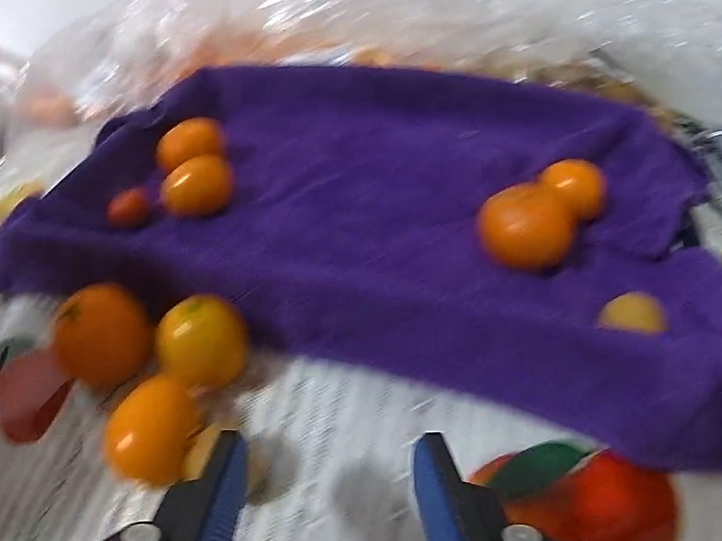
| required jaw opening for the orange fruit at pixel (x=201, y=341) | 3.3 cm |
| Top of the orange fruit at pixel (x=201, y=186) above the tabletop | 3.2 cm |
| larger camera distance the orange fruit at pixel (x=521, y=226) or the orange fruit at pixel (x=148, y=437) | The orange fruit at pixel (x=521, y=226) |
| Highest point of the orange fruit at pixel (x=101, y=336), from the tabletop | 3.4 cm |
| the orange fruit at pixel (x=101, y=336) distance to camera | 16.4 cm |
